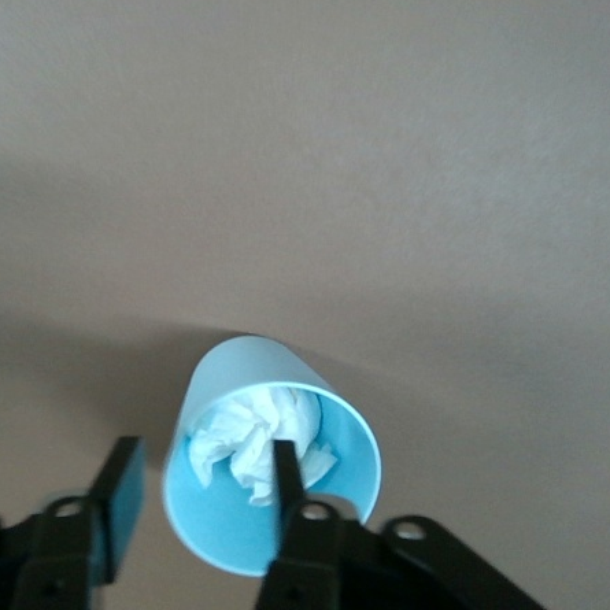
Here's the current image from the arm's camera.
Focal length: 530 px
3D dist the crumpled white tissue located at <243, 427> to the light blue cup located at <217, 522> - 3.7 cm
